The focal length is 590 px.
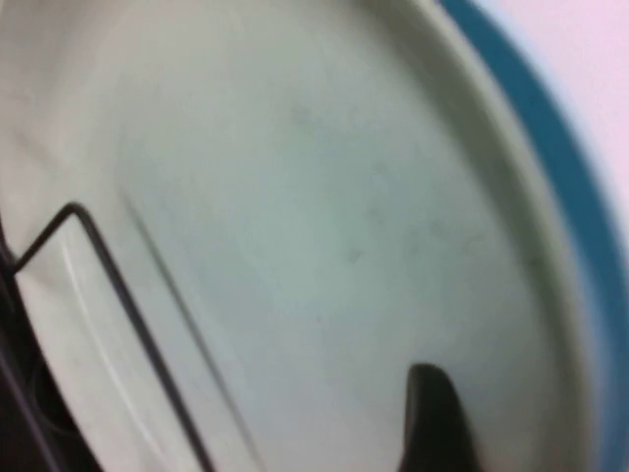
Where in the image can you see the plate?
[296, 217]

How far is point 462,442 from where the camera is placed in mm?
85

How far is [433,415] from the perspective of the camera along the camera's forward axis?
3.60 inches

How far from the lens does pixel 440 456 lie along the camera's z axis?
81 millimetres

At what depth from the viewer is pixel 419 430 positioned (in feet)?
0.29

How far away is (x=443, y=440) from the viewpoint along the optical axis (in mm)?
85
